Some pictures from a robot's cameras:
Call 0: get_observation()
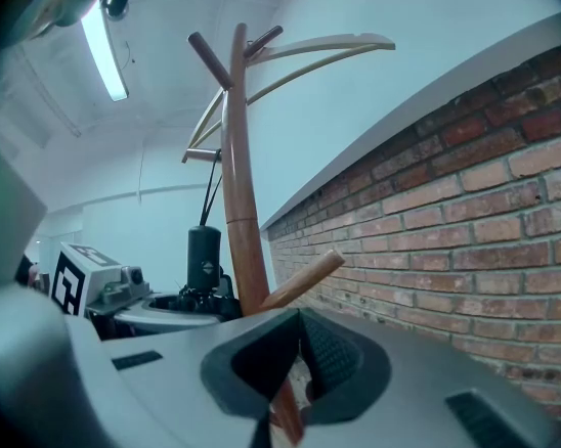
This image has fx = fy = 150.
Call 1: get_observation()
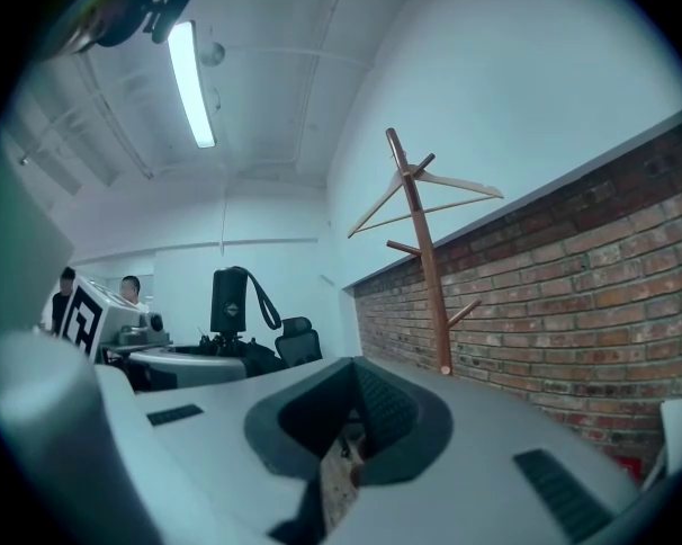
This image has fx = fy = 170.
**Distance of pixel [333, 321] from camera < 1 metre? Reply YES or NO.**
NO

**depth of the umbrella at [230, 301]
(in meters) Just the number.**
0.14

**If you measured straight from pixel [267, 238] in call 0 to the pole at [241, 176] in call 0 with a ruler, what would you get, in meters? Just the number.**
1.75

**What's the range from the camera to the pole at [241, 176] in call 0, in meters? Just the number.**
0.16

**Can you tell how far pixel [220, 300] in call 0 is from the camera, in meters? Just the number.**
0.14

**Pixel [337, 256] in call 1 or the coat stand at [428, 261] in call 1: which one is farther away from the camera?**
pixel [337, 256] in call 1

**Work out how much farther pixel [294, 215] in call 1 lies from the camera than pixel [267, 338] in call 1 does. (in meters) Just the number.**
0.45

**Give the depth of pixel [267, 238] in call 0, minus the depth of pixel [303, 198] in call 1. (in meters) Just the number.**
-0.44

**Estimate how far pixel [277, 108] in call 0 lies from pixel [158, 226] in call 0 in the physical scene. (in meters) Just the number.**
1.83

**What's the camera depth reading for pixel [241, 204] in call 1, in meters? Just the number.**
2.08

